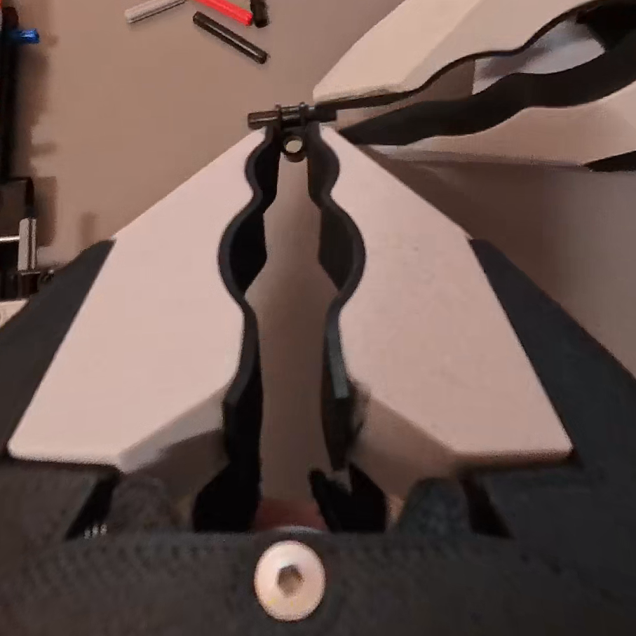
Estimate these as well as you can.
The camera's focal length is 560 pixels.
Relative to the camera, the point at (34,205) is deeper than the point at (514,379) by 10 centimeters.
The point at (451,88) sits 21 centimeters from the camera.
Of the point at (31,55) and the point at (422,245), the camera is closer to the point at (422,245).
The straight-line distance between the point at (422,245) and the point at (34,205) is 13 centimeters.
